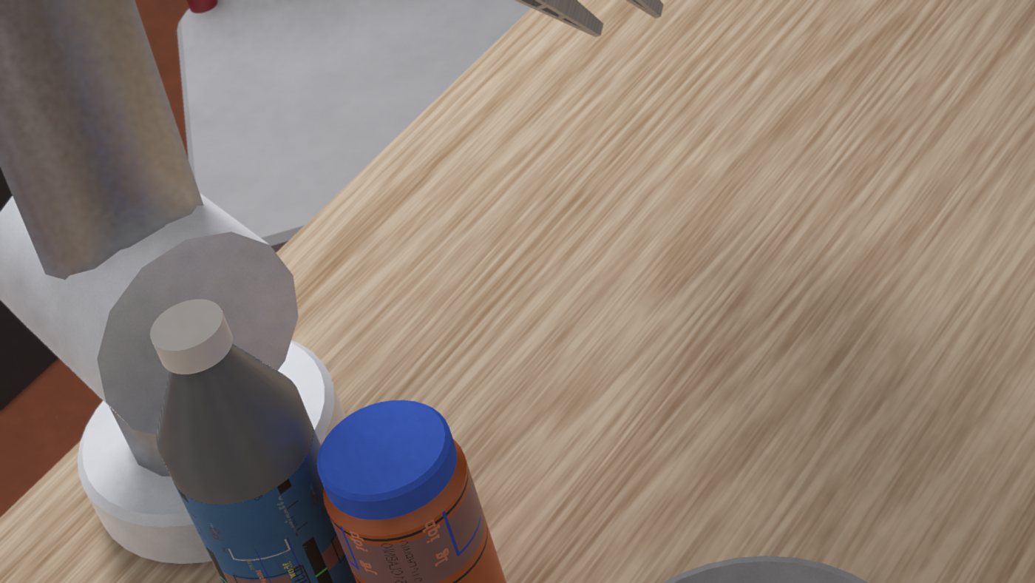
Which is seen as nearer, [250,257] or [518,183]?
[250,257]

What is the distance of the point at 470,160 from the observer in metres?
1.057

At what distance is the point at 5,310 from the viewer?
79.32 inches

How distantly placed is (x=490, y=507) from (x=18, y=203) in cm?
25.9

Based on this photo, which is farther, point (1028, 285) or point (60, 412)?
point (60, 412)

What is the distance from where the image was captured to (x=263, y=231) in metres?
1.424

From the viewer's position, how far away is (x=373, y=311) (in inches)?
38.23

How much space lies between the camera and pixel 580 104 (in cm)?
107.7

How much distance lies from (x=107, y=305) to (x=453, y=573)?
18.5cm

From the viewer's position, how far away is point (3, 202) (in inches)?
77.68

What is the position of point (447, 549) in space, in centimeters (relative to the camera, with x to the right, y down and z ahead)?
(-2.9, 10.6, 72.7)

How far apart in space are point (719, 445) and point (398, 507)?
0.199 meters

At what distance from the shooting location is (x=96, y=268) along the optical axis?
2.516 feet

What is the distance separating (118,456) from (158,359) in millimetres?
115

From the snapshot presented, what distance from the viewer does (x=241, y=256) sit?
2.567 ft

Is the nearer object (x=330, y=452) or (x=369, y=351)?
(x=330, y=452)

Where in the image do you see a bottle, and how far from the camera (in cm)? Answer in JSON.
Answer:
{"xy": [242, 455], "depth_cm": 71.6}

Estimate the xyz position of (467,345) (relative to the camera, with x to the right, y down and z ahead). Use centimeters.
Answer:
(-2.6, 2.9, 93.4)
